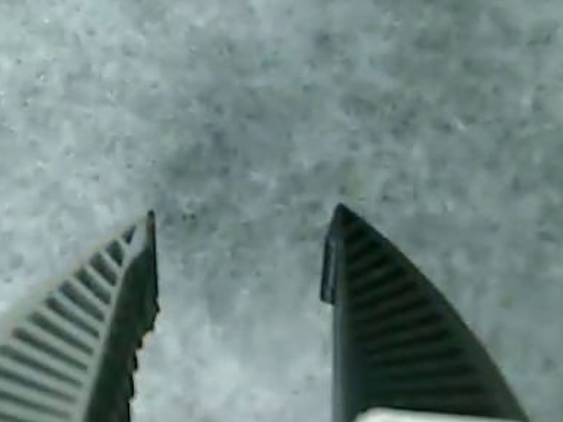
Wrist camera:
Query: Estimate the distance between the camera and point [413, 127]. Round it. Tell me briefly.
Result: Maybe 14 centimeters.
Query: Based on this photo, what's the distance between point [521, 159] and point [429, 210]? Round it. Tell me briefly.
Result: Close to 2 centimeters.
Query: What's the distance to point [6, 143] from the camera position? Round it. Tell me briefly.
Result: 13 centimeters from the camera.
Query: How far into the scene is point [483, 230], counting from the camera? Round it. Tell me briefly.
Result: 15 centimeters or so.
Query: Point [521, 159]: more than 30 centimeters from the lens or not? Write 1 for yes and 0 for no.
Result: 0
Query: Distance of point [402, 124] from the lens? Round it. Tell me briefly.
Result: 14 centimeters, roughly.
Query: Camera-to-point [429, 210] range? Round it. Tell me briefly.
Result: Roughly 15 centimeters from the viewpoint.
Query: For the log: distance between point [483, 230] and point [413, 127]? Round it. Tell me briefly.
Result: Estimated: 3 centimeters.
